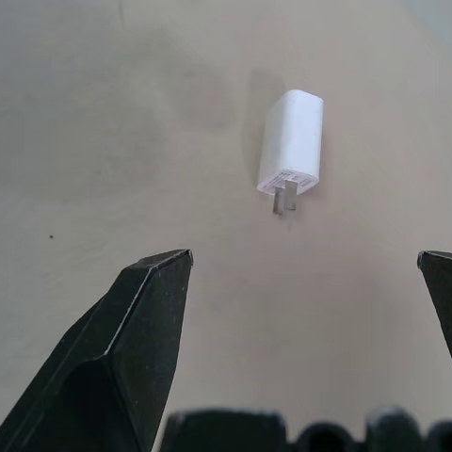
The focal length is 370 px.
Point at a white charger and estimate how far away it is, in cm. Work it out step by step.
Position in the image: (291, 155)
Edge pixels: (284, 210), (299, 90)
Apparent size = sqrt((299 - 284)^2 + (210 - 90)^2) = 121 px
Physical size: about 6.3 cm
Depth = focal length * physical size / apparent size = 370 * 6.3 / 121 = 19.3 cm
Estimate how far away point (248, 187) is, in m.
0.215
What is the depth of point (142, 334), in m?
0.068
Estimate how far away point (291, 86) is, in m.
0.240
